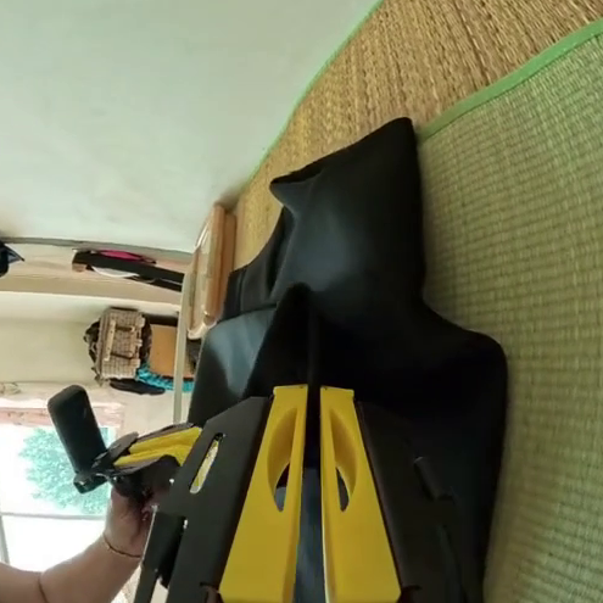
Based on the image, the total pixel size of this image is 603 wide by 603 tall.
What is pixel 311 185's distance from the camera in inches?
16.62

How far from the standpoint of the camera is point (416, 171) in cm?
34.5

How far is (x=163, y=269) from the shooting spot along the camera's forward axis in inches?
70.39

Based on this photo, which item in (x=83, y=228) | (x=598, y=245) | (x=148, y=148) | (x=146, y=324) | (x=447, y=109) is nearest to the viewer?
(x=598, y=245)

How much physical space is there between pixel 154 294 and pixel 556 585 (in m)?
3.139

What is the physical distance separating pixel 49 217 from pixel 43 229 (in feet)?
0.543

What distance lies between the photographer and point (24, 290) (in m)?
2.427

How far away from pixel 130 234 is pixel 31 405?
3292mm

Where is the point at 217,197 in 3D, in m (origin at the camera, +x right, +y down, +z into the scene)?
(-0.303, -0.388, 1.243)

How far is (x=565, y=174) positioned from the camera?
20.3 centimetres

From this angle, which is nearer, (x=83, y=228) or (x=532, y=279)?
(x=532, y=279)

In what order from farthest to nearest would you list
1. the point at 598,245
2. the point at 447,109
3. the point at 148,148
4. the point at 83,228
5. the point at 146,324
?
the point at 146,324, the point at 83,228, the point at 148,148, the point at 447,109, the point at 598,245

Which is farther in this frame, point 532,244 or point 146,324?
point 146,324

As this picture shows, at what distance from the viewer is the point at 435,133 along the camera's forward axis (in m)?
0.346

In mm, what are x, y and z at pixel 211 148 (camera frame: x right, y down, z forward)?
(-260, -462, 972)

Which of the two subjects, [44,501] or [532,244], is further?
[44,501]

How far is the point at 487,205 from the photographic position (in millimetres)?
270

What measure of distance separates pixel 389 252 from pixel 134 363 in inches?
127.43

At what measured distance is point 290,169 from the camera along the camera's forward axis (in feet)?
2.503

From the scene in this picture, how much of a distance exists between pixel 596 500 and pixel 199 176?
122.4cm

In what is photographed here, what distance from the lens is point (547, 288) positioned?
206mm

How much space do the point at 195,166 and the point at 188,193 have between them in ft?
0.571

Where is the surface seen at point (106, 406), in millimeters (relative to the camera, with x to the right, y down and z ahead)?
(-2389, 1137, 3630)
